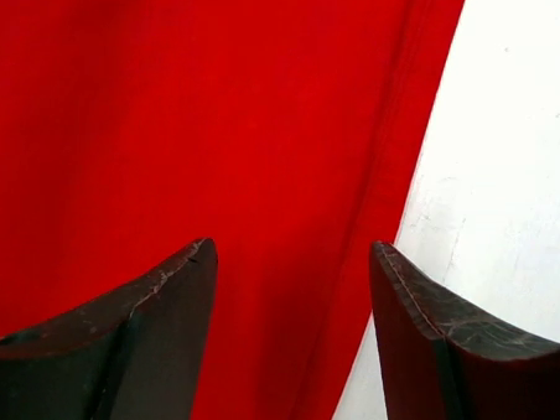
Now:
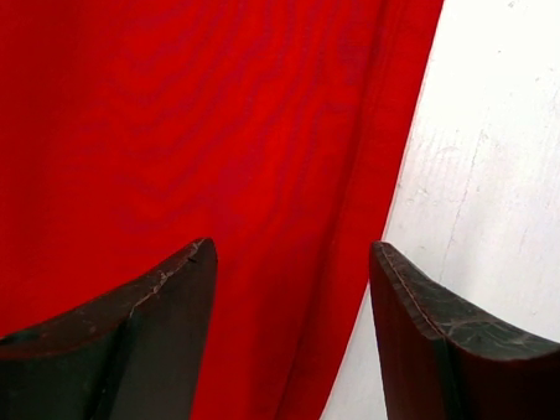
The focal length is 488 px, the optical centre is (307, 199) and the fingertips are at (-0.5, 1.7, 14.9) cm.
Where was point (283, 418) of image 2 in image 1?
out of view
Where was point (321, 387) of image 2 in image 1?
[329, 401]
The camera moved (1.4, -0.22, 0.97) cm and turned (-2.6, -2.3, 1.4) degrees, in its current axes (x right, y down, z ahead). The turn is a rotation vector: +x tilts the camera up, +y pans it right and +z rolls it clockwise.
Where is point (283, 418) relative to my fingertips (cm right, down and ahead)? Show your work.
Same point in image 1: out of view, so can't triangulate
Depth ~ 20.2 cm
Right of the camera = (x - centre x) * depth / focal length = (283 - 307) * 20.2 / 488 = -1.0 cm
Down from the camera = (y - centre y) * depth / focal length = (418 - 199) * 20.2 / 488 = 9.1 cm
From the fingertips = (right, down, depth) - fingertips = (-1.0, 9.1, 20.2) - (-0.5, 1.7, 14.9) = (-0.5, 7.4, 5.3) cm
Would the fingertips close on that exact spot? no
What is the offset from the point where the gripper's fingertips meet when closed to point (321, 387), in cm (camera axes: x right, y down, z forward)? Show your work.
Same point in image 1: (329, 401)
Lens distortion: small
Without the rotation = (329, 401) rotated by (2.6, 2.3, -1.4) degrees = (353, 375)
Shift in x = 353 - 321 = 32 px
Pixels from centre = 353 - 307 = 46 px
Depth = (focal length * move right - pixels from centre * move ahead) / shift = (488 * 1.4 - 46 * 0.97) / 32 = (683.2 - 44.62) / 32 = 638.58 / 32 = 20.0 cm
Right of the camera = (x - centre x) * depth / focal length = (321 - 307) * 20.0 / 488 = 0.6 cm
Down from the camera = (y - centre y) * depth / focal length = (387 - 199) * 20.0 / 488 = 7.7 cm
From the fingertips = (right, down, depth) - fingertips = (0.6, 7.7, 20.0) - (-0.5, 1.7, 14.9) = (1.1, 6.0, 5.1) cm
Would the fingertips close on that exact spot? no
